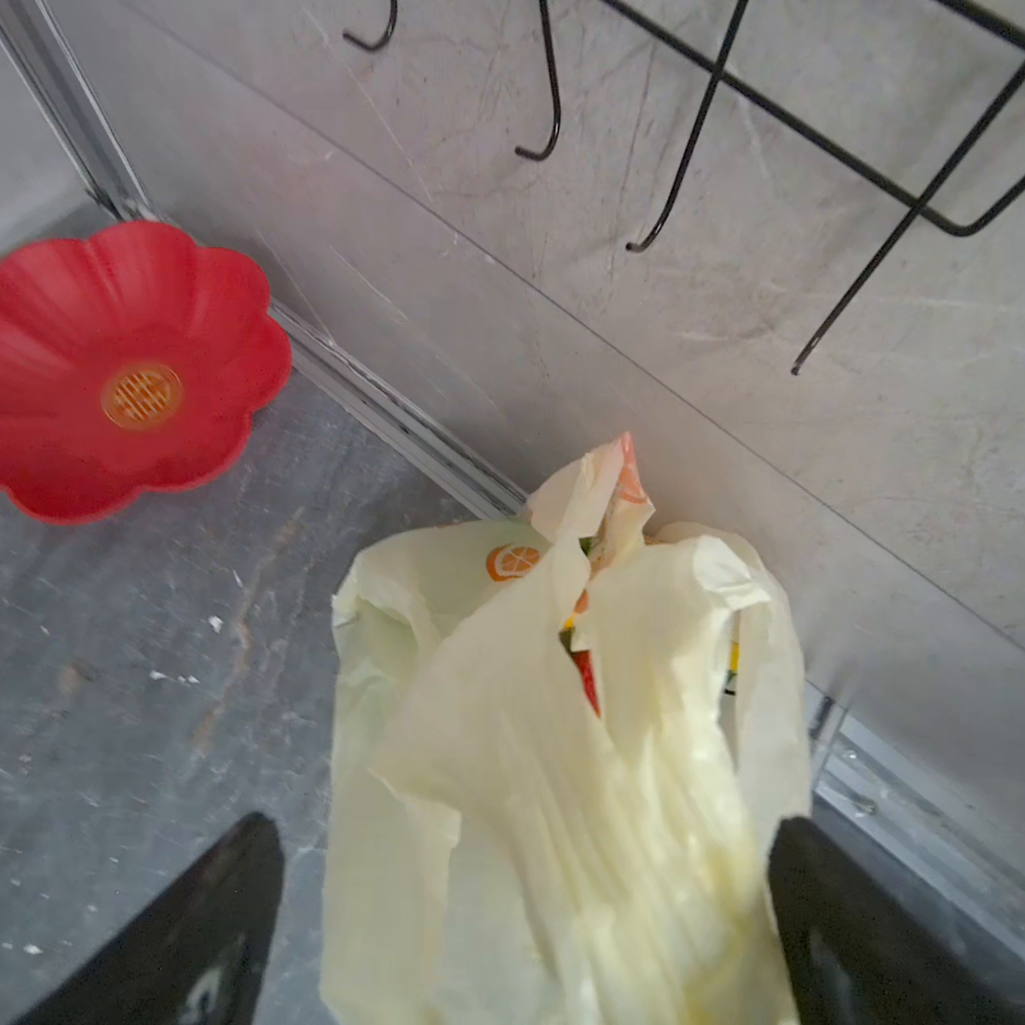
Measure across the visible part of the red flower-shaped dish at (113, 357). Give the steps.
True span ≈ 21.2 cm
Edge pixels: (54, 240), (138, 494)
Apparent span = √((138 − 54)² + (494 − 240)²) = 268 px
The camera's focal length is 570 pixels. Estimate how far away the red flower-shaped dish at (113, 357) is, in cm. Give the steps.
Depth = focal length × true span ÷ apparent span = 570 × 21.2 ÷ 268 = 45.1 cm
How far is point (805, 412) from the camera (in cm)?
27.6
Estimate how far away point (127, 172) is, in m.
0.577
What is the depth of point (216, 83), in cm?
39.1
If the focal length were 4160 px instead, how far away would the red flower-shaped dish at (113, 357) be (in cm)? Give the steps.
Depth = focal length × true span ÷ apparent span = 4160 × 21.2 ÷ 268 = 329.1 cm
